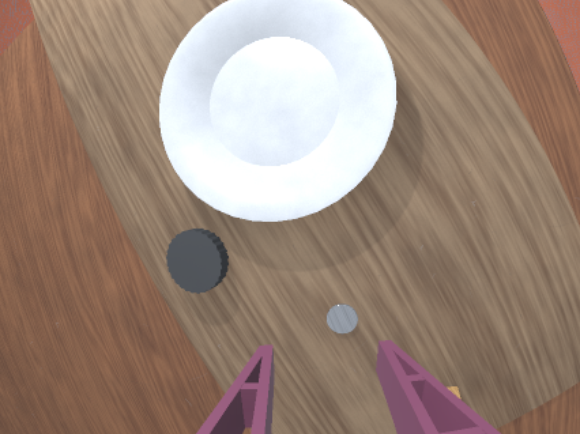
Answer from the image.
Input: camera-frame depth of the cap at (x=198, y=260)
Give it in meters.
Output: About 0.247 m.
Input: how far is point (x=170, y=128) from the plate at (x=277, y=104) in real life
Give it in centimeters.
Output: About 7.6 cm.
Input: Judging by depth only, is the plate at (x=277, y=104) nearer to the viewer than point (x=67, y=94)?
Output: Yes.
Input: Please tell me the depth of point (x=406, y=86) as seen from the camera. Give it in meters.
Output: About 0.213 m.
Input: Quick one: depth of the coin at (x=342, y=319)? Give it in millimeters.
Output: About 234 mm.
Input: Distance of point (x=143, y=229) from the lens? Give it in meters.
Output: About 0.272 m.
